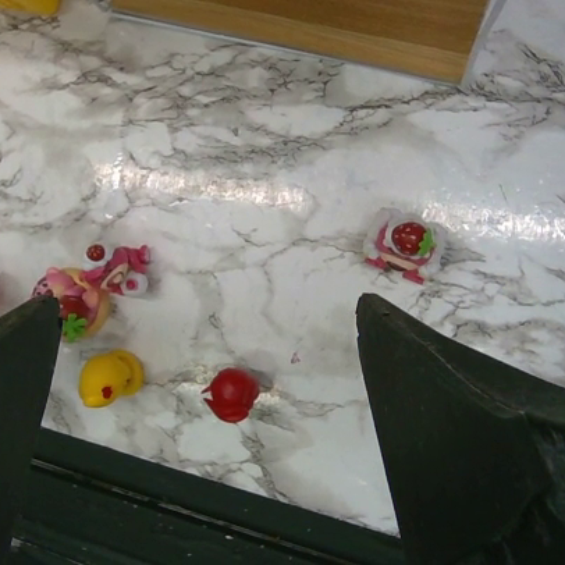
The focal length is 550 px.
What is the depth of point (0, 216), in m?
0.494
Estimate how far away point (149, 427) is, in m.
0.445
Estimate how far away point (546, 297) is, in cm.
37.2
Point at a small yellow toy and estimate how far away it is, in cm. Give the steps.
Pixel: (110, 376)
Edge pixels: (78, 390), (140, 363)
Apparent size = sqrt((140 - 78)**2 + (390 - 363)**2) = 68 px
Physical size ~ 5.4 cm
Distance from the camera = focal length * physical size / apparent size = 550 * 5.4 / 68 = 43.7 cm
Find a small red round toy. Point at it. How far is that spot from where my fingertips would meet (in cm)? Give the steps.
Where the fingertips would meet: pixel (205, 306), depth ~ 14.9 cm
Small red round toy: pixel (231, 393), depth ~ 37.9 cm
Forward = object depth - fingertip depth = 37.9 - 14.9 = 23.0 cm
Right of the fingertips ~ 0.9 cm
Down from the fingertips ~ 9.1 cm
Distance = sqrt(forward**2 + right**2 + down**2) = sqrt(23.0**2 + 0.9**2 + 9.1**2) = 24.8 cm
